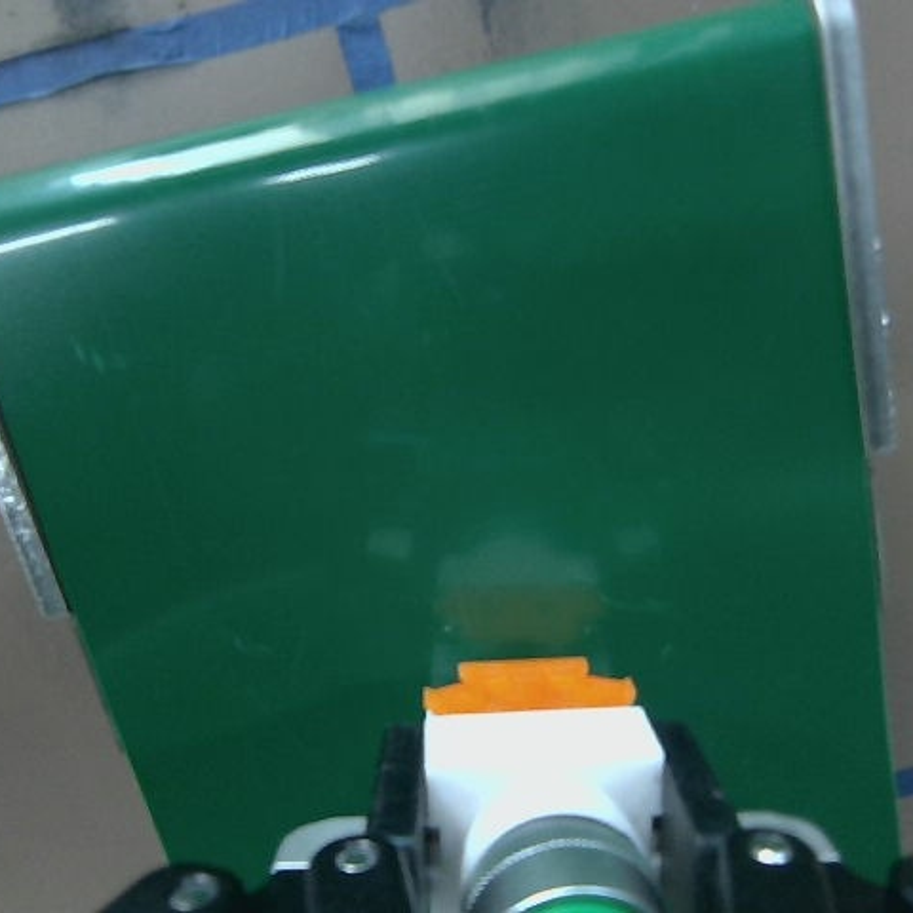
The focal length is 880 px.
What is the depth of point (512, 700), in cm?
15.1
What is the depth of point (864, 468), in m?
0.16
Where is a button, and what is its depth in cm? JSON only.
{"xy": [537, 761], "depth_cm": 13.2}
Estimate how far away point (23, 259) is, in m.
0.15
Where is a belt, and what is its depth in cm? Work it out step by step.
Position in the image: (421, 381)
Edges: (11, 533), (884, 433)
Apparent span = sqrt((884 - 11)^2 + (533 - 433)^2) = 879 px
Physical span ≈ 16.0 cm
Distance = focal length * physical span / apparent span = 880 * 16.0 / 879 = 16.0 cm
